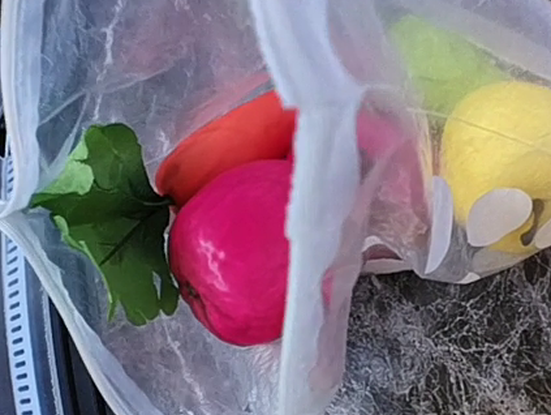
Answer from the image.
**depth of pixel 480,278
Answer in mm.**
220 mm

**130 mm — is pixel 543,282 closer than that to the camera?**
no

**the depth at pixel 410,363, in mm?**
226 mm

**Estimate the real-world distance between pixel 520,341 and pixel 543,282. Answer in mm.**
34 mm

